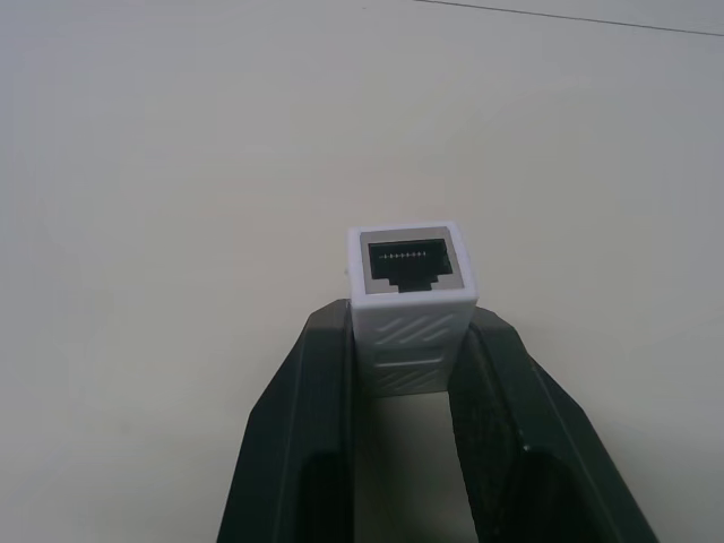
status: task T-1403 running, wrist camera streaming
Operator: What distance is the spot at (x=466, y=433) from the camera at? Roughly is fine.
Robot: 8 centimeters
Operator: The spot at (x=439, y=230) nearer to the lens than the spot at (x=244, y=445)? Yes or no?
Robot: no
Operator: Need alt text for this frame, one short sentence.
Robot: A gripper holds a white network coupler above a plain pale surface.
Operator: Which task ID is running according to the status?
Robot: The running task is T-1403.
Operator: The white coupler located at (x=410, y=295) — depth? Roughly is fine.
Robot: 7 centimeters
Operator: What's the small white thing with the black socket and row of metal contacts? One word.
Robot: Coupler
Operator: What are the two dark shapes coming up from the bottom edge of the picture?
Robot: They're the gripper's fingers.
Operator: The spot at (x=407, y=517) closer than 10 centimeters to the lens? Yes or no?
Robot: yes
